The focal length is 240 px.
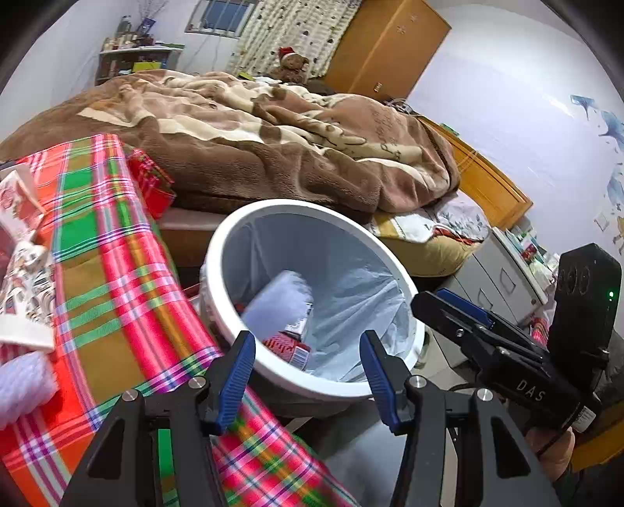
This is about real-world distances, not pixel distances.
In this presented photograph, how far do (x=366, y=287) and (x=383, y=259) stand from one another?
4.4 centimetres

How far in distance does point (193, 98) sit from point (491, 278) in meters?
1.396

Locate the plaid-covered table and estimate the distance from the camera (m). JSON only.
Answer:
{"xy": [117, 273], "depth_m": 0.144}

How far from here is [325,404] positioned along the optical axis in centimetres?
19.0

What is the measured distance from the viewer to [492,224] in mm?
1007

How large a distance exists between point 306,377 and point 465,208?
3.847 ft

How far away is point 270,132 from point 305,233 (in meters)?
0.532

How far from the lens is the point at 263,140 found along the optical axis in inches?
24.99

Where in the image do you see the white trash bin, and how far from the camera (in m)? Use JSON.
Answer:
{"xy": [311, 208], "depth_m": 0.306}

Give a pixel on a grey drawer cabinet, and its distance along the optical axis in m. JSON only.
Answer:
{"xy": [503, 281], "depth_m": 0.763}

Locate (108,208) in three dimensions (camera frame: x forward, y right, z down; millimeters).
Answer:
(173, -204, -66)

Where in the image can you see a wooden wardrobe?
[386,47]

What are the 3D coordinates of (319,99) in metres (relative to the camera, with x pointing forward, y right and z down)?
(0.819, 0.045, -0.733)

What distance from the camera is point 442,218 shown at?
931 millimetres

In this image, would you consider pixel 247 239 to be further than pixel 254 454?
Yes

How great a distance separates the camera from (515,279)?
71.1 centimetres

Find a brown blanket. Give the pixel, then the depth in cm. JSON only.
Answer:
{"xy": [273, 148], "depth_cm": 48.1}

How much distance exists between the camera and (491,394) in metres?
0.060

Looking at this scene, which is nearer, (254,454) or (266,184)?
(254,454)

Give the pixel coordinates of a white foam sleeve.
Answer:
(281, 296)

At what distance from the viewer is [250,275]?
1.060 ft

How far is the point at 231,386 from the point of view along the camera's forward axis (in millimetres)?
79

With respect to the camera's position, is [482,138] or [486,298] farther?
[482,138]
